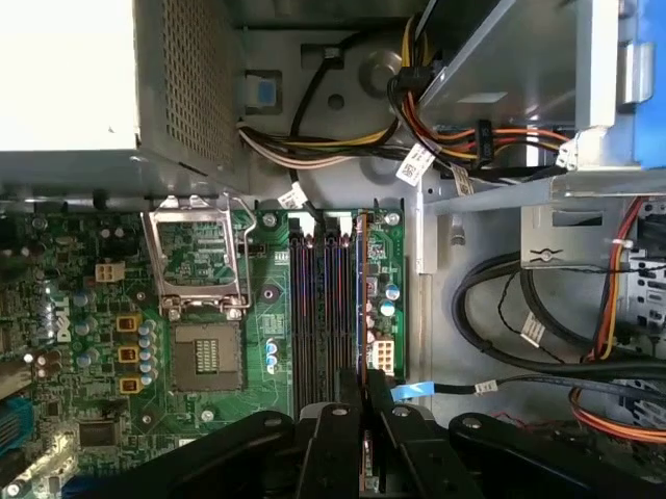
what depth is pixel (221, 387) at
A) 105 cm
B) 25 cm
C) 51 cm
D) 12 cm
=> B
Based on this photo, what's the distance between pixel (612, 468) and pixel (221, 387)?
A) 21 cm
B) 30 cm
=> A
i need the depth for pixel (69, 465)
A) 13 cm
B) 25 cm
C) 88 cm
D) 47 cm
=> B
